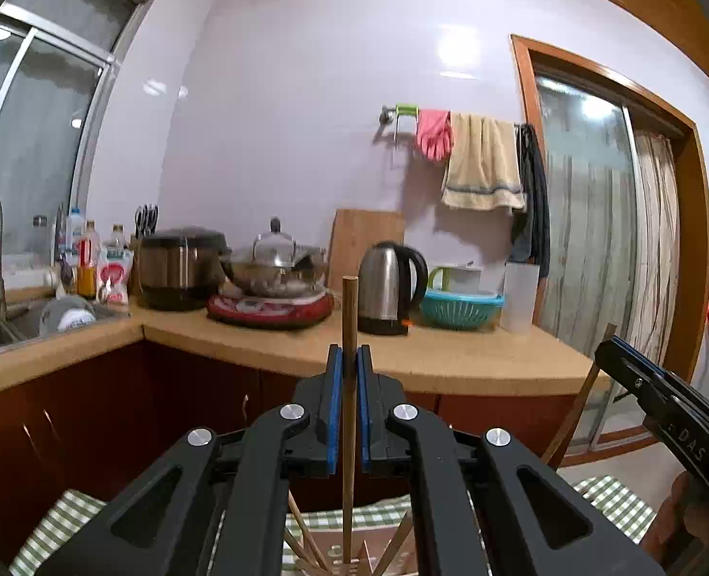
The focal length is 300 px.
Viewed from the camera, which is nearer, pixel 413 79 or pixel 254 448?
pixel 254 448

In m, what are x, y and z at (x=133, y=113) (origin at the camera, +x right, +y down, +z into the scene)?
(-1.024, -0.800, 0.905)

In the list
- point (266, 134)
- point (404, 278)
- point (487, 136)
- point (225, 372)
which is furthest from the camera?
point (266, 134)

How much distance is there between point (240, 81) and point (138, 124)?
0.536m

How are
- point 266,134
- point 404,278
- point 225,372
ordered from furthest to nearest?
point 266,134
point 404,278
point 225,372

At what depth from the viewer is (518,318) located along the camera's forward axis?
31.55 inches

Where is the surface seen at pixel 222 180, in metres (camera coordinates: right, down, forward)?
(-0.576, -0.467, 1.148)

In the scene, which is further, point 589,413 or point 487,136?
point 589,413

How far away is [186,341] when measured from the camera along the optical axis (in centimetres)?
59.1

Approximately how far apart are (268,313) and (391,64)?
1.104 meters

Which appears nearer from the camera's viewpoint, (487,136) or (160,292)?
(160,292)

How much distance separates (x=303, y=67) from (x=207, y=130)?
0.534 metres

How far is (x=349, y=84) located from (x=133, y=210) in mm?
1122

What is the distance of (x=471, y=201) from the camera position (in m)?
0.935

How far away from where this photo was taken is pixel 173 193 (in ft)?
3.926

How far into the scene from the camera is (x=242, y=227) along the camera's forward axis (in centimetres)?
115.3

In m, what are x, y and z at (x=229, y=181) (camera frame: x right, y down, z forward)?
(-0.539, -0.459, 1.143)

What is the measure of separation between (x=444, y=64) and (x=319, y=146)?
25.92 inches

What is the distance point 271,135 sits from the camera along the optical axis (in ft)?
3.594

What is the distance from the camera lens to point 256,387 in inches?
23.04

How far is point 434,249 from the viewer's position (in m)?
1.050

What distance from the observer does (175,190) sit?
3.916 feet

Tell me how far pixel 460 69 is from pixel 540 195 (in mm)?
635
